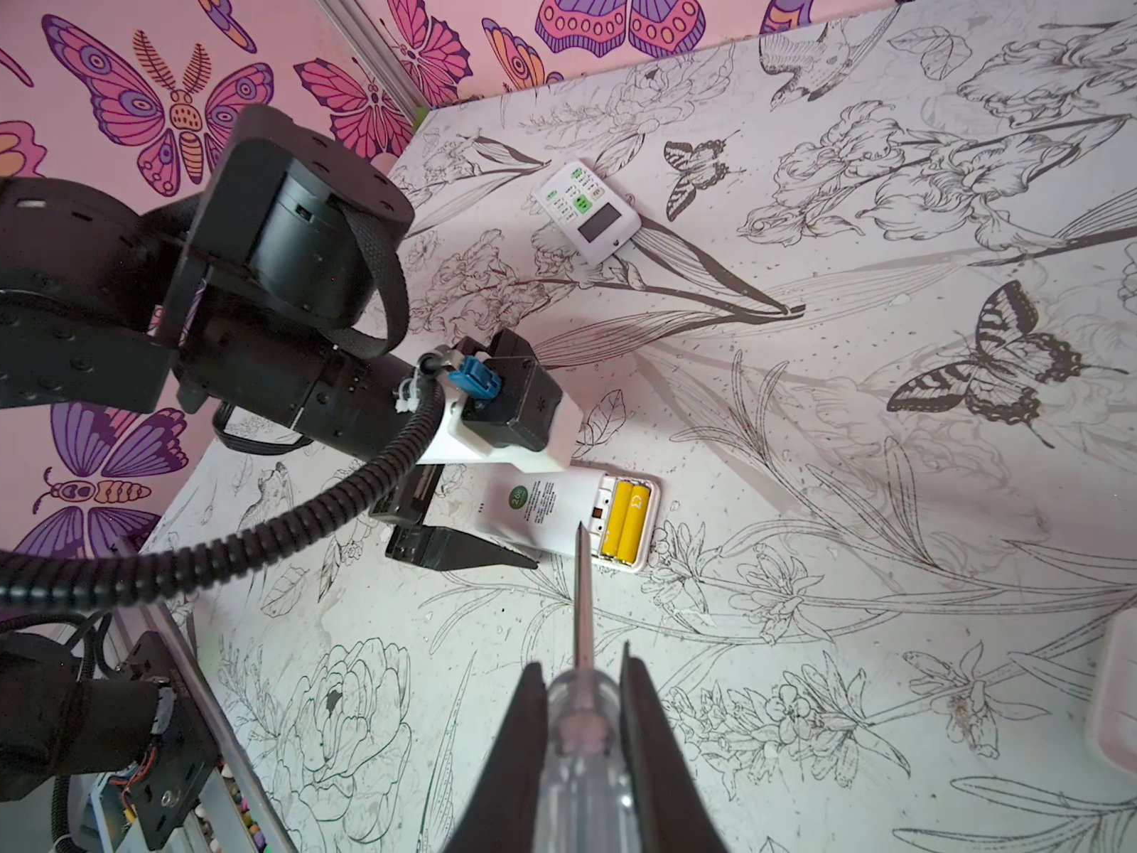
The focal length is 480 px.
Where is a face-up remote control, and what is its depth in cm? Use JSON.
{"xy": [595, 217], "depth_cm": 42.0}
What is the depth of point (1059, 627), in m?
0.19
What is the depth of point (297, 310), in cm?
20.7
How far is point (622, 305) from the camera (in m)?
0.38
